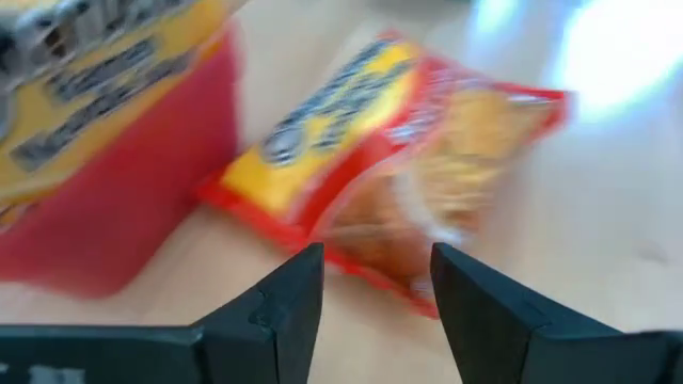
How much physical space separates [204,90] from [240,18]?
0.156 meters

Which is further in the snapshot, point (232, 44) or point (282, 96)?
point (282, 96)

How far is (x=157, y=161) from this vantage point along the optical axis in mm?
127

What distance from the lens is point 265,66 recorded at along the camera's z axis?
0.232 metres

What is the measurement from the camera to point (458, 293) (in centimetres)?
8.5

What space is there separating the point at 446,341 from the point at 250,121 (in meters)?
0.156

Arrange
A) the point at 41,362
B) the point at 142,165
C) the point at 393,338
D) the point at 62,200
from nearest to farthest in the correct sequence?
the point at 41,362 < the point at 62,200 < the point at 142,165 < the point at 393,338

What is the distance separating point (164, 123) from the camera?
4.86 inches

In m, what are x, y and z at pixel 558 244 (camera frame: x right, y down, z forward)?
(0.106, 0.024, 0.170)

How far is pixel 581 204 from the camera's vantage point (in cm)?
18.5

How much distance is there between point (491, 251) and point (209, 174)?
0.142 meters

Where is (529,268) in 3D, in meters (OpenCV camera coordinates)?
(0.088, 0.034, 0.163)

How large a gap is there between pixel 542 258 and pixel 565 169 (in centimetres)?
6.4

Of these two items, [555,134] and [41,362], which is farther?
[555,134]

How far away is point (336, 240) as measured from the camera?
0.149 metres

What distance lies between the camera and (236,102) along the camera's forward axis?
163 millimetres

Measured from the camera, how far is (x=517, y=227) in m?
0.175
